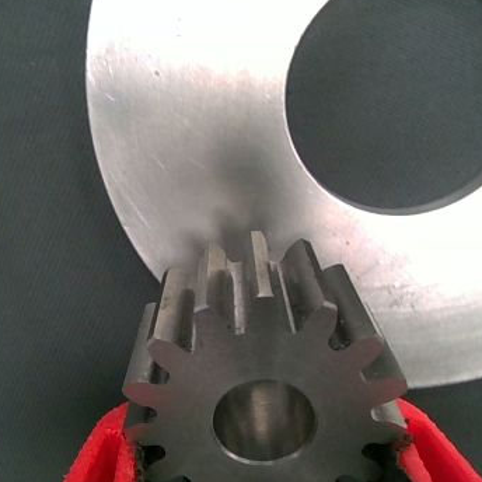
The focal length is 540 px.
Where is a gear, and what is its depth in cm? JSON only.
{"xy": [265, 377], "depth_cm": 7.5}
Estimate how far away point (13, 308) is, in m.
0.144
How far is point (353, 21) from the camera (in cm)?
11.2
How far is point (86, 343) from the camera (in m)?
0.145
